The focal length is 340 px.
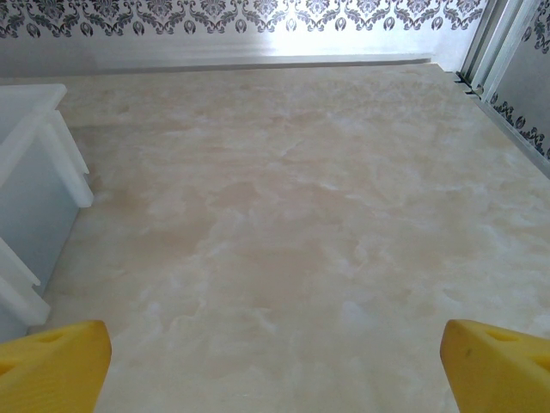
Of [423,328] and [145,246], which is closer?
[423,328]

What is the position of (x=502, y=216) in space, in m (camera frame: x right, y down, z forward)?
(0.166, 0.005, 0.245)

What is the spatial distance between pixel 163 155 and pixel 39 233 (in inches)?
4.80

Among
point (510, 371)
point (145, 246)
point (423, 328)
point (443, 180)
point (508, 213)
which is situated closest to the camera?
point (510, 371)

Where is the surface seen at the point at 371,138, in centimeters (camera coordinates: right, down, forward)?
(8.9, -6.7, 31.3)

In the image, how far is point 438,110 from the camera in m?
0.349

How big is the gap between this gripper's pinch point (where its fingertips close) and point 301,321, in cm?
10.0

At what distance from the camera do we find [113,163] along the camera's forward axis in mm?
284

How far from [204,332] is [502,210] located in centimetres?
22.8

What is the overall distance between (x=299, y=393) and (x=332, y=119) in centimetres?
25.2

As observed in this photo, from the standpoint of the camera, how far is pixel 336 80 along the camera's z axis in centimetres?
39.3

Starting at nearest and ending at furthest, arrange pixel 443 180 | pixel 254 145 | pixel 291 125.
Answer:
pixel 443 180
pixel 254 145
pixel 291 125

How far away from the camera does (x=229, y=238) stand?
230mm

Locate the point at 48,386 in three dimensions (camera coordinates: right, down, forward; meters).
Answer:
(-0.047, 0.037, 0.069)

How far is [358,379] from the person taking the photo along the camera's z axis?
0.168 metres

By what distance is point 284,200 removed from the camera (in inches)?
10.05

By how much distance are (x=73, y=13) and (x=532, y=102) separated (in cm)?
52.6

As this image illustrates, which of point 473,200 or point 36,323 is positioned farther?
point 473,200

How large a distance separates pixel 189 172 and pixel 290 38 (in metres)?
0.241

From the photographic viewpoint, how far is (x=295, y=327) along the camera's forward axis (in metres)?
0.186

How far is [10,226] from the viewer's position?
17.0 centimetres

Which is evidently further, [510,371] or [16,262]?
[16,262]

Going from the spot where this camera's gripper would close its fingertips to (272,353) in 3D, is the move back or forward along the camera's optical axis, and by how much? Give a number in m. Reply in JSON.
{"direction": "forward", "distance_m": 0.083}

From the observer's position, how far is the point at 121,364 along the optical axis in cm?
17.2

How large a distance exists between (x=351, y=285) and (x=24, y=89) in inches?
9.33

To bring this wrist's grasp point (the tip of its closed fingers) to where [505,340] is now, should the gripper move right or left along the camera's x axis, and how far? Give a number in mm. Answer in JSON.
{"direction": "right", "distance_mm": 52}

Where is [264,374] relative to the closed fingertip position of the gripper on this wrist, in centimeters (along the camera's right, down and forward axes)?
(-0.6, 4.7, 7.6)
